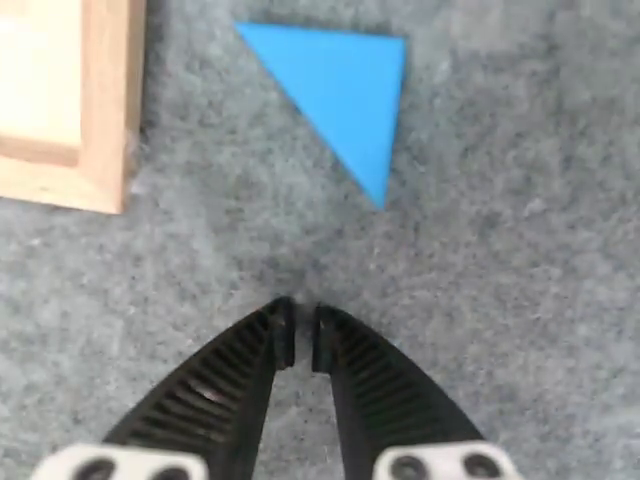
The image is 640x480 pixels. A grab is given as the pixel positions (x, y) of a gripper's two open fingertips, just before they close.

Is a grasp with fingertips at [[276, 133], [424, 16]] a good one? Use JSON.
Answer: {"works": true}

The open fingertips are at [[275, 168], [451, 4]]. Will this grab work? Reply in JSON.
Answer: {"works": true}

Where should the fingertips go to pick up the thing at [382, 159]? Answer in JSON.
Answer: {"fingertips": [[271, 154], [442, 5]]}

